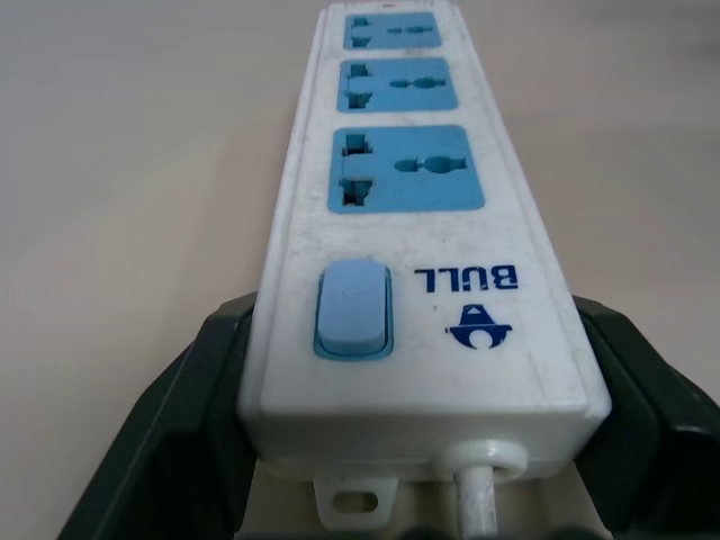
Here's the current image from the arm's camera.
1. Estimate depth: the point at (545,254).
81 millimetres.
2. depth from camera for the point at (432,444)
69 millimetres.
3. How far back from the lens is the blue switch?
71 millimetres.
